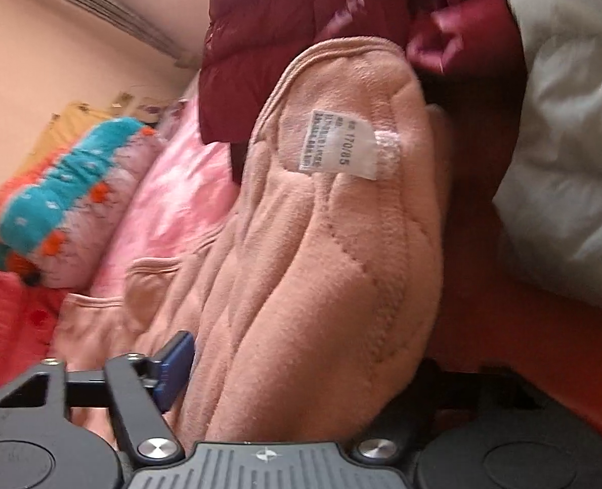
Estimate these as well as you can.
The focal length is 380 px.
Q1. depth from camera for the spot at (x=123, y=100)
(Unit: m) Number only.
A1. 2.015

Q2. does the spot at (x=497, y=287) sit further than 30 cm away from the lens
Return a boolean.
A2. false

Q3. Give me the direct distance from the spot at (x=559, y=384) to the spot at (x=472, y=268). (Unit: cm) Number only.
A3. 6.9

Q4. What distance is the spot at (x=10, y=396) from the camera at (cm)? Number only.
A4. 6.4

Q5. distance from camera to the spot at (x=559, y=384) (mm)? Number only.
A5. 107

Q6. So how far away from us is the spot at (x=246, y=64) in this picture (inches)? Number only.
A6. 12.9

